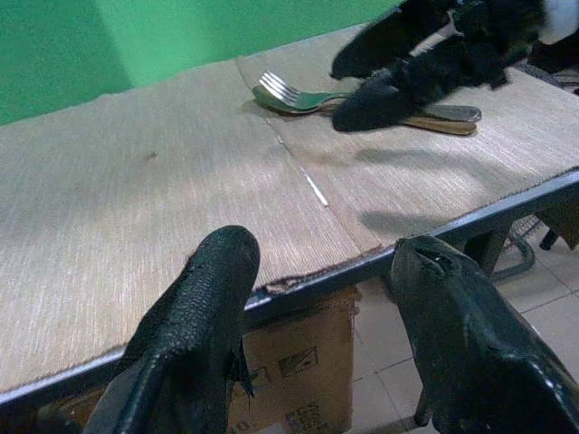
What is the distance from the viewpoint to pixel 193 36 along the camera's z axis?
384 millimetres

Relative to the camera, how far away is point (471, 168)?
9.75 inches

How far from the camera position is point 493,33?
0.572 ft

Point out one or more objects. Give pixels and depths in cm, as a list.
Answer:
- fork [295,94]: 31.7 cm

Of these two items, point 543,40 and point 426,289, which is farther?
point 543,40

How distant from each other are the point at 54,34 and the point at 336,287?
0.349 m

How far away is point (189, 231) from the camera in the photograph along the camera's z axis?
0.784 feet

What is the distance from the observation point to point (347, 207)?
23.7 cm

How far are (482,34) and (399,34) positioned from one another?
0.311 feet

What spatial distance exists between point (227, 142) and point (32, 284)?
168mm

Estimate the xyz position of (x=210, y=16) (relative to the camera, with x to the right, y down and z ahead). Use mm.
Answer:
(-84, -205, 377)

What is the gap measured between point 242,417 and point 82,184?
0.395 metres

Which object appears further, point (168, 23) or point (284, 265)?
point (168, 23)

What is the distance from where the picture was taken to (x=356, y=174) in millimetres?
257

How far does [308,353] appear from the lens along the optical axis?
0.447 metres

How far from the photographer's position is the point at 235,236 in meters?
0.093

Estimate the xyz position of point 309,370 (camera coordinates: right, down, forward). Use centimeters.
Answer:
(2.3, 20.1, 48.0)

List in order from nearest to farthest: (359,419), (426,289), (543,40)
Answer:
1. (426,289)
2. (543,40)
3. (359,419)
